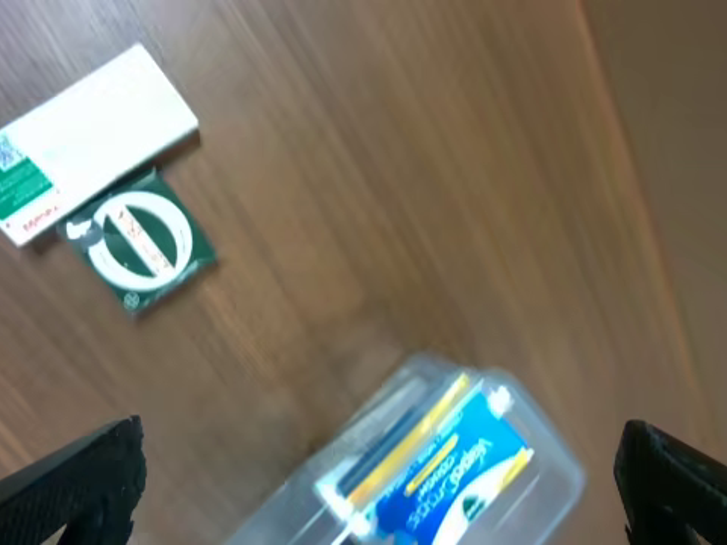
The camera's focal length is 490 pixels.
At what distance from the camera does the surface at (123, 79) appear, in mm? 278 mm.
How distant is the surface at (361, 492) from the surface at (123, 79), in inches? 11.0 in.
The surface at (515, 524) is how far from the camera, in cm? 35.1 cm.
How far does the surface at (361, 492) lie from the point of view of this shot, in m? 0.305 m.
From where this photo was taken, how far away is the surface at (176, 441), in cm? 33.6 cm.
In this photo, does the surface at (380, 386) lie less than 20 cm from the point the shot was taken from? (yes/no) No.
